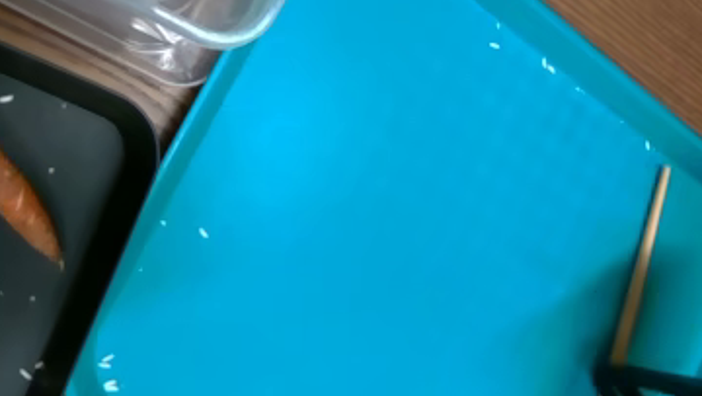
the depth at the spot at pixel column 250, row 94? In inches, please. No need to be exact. About 12 in from the camera.
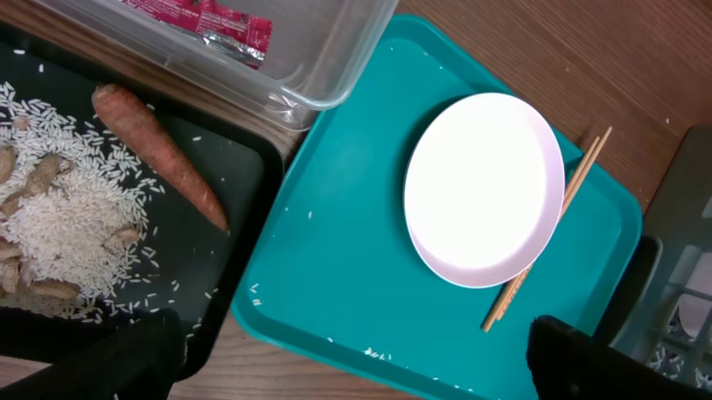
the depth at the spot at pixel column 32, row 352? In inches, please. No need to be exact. About 10 in from the camera.
